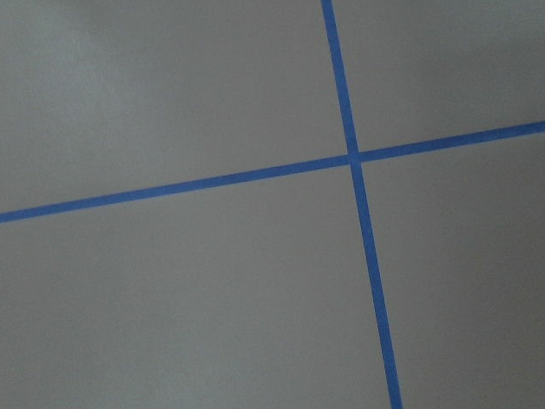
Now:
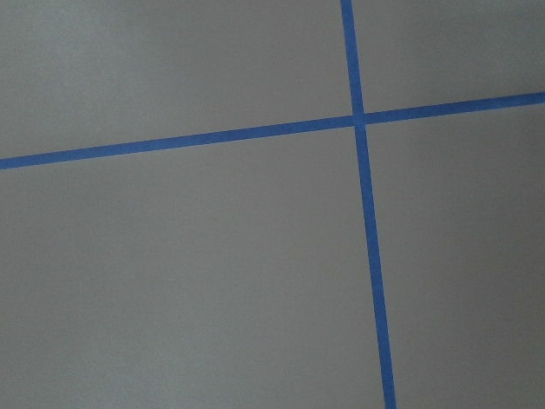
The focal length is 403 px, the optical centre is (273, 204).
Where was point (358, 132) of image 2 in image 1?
[354, 169]
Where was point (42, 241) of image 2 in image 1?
[57, 289]
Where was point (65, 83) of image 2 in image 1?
[74, 138]
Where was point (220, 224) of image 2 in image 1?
[225, 265]
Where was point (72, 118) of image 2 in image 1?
[82, 170]
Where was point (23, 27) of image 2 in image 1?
[35, 87]
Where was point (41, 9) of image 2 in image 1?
[50, 70]
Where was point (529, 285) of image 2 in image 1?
[536, 315]
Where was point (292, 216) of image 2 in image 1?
[294, 255]
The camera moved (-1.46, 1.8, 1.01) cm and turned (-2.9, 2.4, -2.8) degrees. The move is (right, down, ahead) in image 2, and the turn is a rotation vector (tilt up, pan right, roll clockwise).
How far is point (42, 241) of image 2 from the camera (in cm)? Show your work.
Same point in image 1: (57, 289)
Lens distortion: small
Corrected for the turn = (57, 289) rotated by (2.9, -2.4, 2.8) degrees = (33, 258)
Parallax in y = 258 − 241 = 17 px
Pixels from centre = 258 − 204 = 54 px
Depth = (focal length × move down − pixels from centre × move ahead) ÷ parallax = (403 × 1.8 − 54 × 1.01) ÷ 17 = (725.4 − 54.54) ÷ 17 = 670.86 ÷ 17 = 39.5 cm
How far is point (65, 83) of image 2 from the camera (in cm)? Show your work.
Same point in image 1: (74, 138)
Lens distortion: small
Corrected for the turn = (74, 138) rotated by (2.9, -2.4, 2.8) degrees = (54, 105)
Parallax in y = 105 − 83 = 22 px
Pixels from centre = 105 − 204 = -99 px
Depth = (focal length × move down − pixels from centre × move ahead) ÷ parallax = (403 × 1.8 − (-99) × 1.01) ÷ 22 = (725.4 − (-99.99)) ÷ 22 = 825.39 ÷ 22 = 37.5 cm
